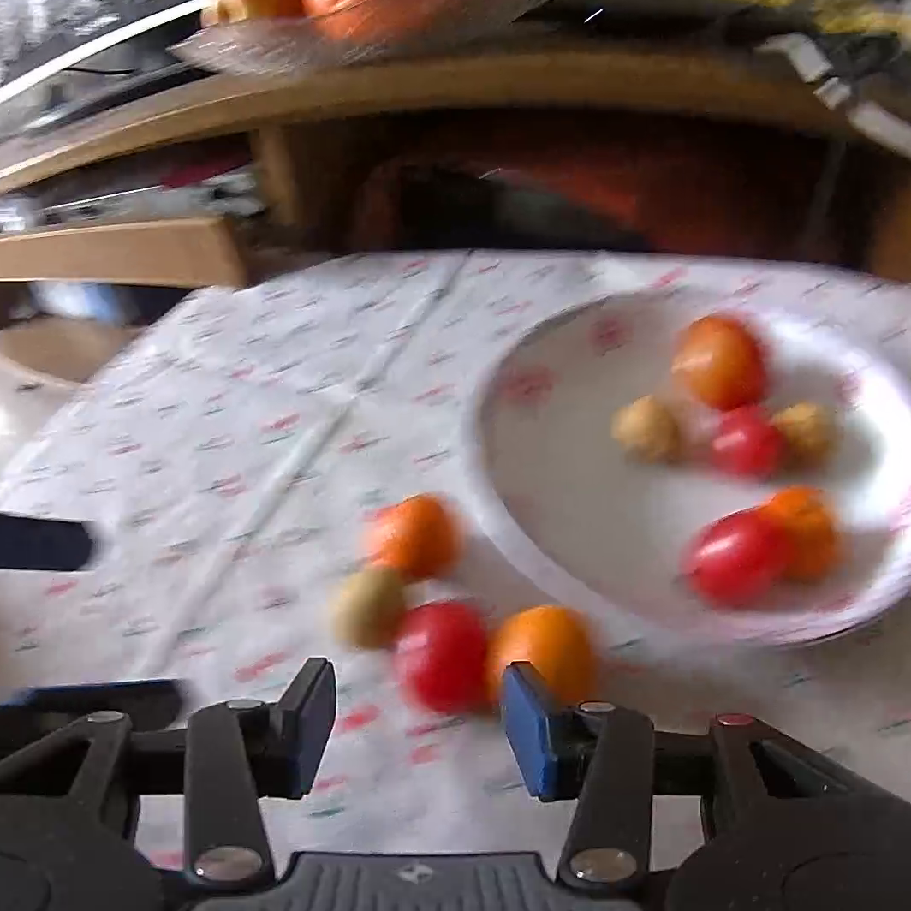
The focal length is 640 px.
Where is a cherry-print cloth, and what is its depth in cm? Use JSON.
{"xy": [231, 452], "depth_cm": 29.8}
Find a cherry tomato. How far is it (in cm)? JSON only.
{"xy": [735, 560], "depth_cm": 17.5}
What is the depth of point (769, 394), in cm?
23.7
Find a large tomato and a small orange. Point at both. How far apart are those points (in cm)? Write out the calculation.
Large tomato: at (721, 363), depth ≈ 22.3 cm
Small orange: at (412, 537), depth ≈ 21.3 cm
Offset across the image ≈ 13.8 cm
Depth offset = 22.3 - 21.3 = 1.0 cm
Distance = √(offset across the image² + depth offset²) = √(13.8² + 1.0²) = 13.8 cm
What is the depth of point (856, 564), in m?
0.177
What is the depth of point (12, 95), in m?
0.648
